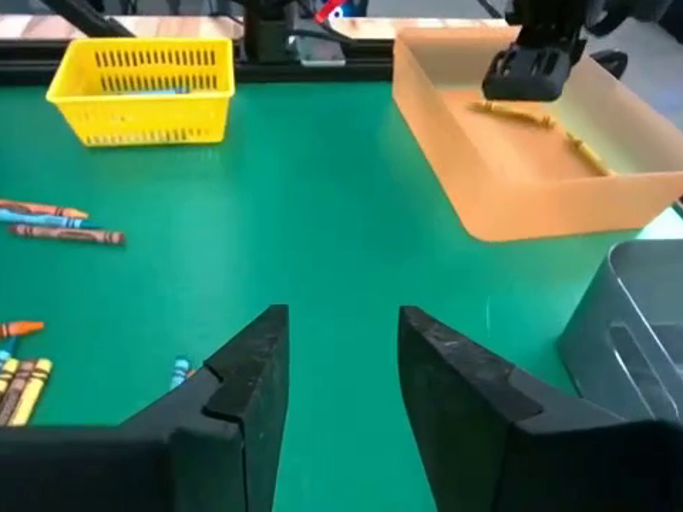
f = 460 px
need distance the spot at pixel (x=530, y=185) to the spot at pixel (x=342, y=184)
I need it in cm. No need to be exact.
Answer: Roughly 15 cm in a straight line.
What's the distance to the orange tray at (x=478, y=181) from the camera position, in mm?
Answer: I'd estimate 351 mm.
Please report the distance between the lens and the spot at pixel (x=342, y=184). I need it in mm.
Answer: That's 409 mm.
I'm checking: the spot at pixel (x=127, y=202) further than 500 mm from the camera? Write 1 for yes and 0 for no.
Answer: 0
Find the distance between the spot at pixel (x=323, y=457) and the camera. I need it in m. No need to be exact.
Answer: Close to 0.25 m.
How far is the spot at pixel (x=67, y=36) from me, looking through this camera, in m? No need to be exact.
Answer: It's about 0.55 m away.
